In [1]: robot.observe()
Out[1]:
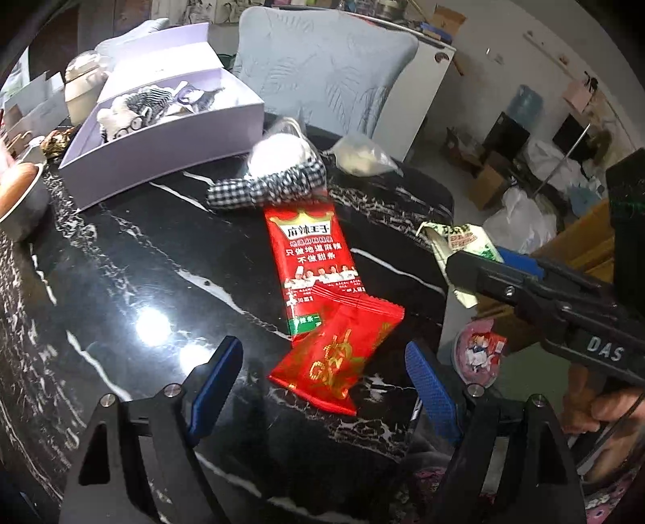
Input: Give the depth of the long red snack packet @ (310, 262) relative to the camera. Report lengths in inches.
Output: Somewhere near 6.6 inches.
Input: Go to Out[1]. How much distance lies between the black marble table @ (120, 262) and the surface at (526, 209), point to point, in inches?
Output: About 77.2 inches apart.
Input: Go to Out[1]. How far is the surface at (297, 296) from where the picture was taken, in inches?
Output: Its depth is about 6.0 inches.
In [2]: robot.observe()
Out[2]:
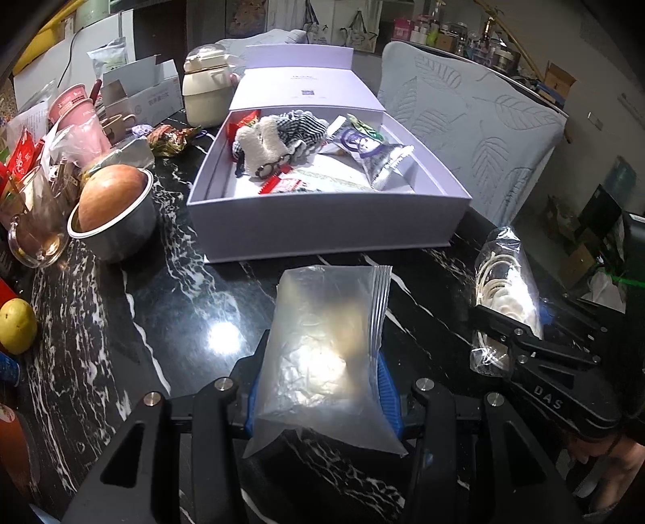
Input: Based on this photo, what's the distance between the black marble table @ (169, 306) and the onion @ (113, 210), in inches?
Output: Estimated: 3.6 inches.
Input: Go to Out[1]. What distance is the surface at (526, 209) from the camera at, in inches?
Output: The camera is 48.6 inches from the surface at (526, 209).
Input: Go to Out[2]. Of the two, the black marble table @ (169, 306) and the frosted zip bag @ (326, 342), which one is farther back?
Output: That would be the black marble table.
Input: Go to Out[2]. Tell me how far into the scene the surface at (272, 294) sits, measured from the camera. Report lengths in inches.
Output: Close to 6.9 inches.
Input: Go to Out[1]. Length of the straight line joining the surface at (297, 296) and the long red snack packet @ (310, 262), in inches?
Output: About 1.1 inches apart.
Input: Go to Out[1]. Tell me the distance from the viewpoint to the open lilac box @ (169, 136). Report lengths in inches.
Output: That's 6.8 inches.
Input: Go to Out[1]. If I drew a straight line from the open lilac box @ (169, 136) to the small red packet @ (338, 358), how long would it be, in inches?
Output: Roughly 9.2 inches in a straight line.
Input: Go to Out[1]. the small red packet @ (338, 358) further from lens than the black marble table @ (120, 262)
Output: nope
